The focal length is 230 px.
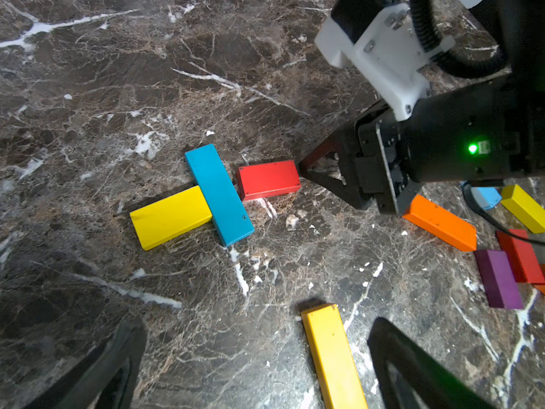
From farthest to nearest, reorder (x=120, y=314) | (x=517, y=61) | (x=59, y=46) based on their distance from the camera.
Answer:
(x=59, y=46)
(x=120, y=314)
(x=517, y=61)

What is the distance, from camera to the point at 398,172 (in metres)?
0.17

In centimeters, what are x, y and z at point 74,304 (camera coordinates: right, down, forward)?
(-14.6, 6.9, 15.8)

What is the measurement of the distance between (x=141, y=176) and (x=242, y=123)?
11.8 centimetres

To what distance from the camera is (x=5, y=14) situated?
202mm

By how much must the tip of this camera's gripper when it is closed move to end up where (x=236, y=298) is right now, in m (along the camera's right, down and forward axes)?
(-0.023, 0.027, 0.101)

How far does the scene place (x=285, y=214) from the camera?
236 millimetres

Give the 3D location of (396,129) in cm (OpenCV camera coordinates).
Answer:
(8.5, -4.9, 16.7)

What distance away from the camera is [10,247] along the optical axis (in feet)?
0.51

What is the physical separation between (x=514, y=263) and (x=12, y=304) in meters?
0.50

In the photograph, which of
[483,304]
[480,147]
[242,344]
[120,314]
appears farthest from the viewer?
[483,304]

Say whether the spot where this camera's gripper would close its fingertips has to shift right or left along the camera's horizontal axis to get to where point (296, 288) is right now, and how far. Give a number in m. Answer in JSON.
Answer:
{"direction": "right", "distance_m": 0.030}

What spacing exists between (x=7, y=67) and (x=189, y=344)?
11.36 inches

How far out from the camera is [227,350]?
0.601 feet

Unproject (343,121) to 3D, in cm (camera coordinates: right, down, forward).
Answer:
(8.9, -10.0, 30.2)

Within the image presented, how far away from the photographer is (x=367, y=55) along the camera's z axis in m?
0.16

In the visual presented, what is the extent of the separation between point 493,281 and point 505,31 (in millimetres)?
280

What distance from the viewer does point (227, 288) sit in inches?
7.75

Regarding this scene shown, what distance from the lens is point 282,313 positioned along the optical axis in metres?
0.21

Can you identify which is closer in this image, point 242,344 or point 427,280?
point 242,344

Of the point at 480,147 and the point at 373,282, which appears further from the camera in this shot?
the point at 373,282

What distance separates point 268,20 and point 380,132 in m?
0.27

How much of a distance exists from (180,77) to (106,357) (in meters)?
0.26

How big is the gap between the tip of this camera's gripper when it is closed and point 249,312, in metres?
0.11

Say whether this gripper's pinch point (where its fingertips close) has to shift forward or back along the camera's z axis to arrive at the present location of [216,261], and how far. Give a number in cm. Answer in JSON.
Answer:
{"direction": "forward", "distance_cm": 10.4}

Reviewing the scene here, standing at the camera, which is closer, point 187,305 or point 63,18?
point 187,305

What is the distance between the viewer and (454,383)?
0.219 ft
